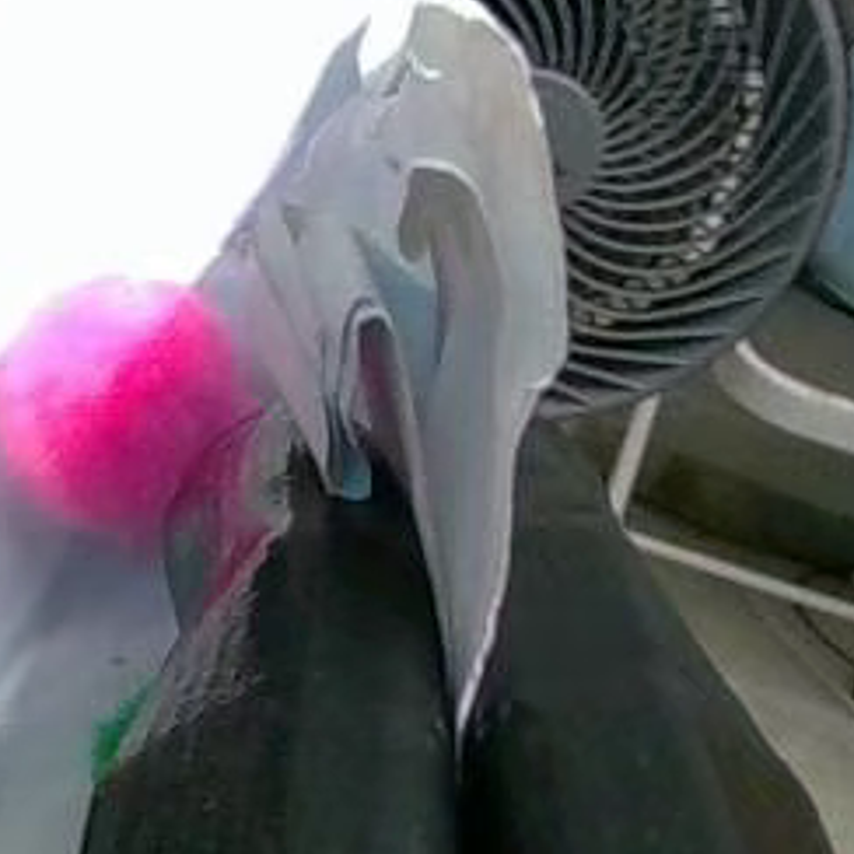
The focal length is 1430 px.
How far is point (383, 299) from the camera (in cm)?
8.9
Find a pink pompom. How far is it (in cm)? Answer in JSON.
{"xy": [120, 383], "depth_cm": 11.5}
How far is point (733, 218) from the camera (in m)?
0.58
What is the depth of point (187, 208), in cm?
12.5
